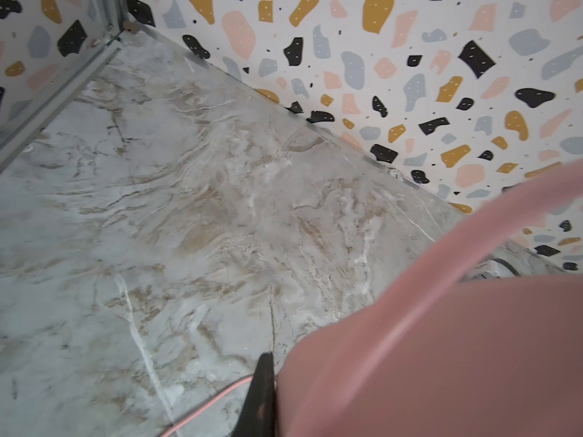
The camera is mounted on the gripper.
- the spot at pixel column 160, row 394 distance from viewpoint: 24 cm
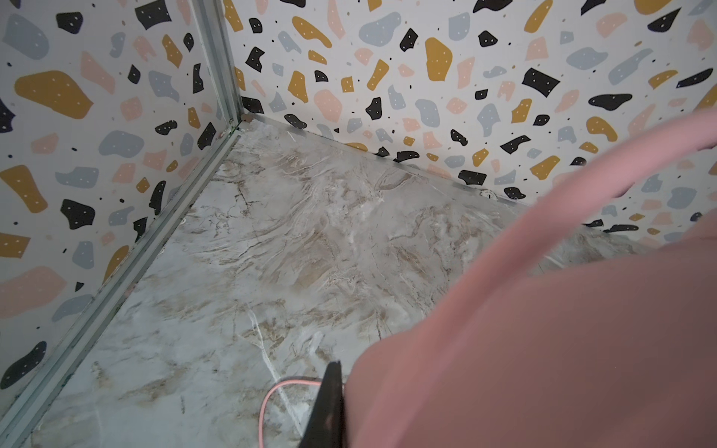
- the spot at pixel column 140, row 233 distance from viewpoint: 41 cm
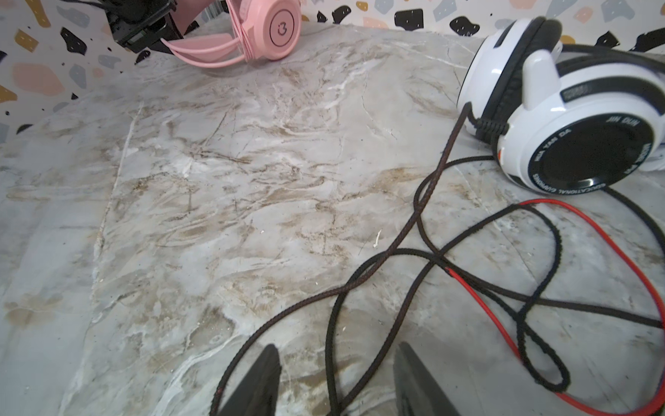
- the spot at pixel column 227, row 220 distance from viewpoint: 26 cm
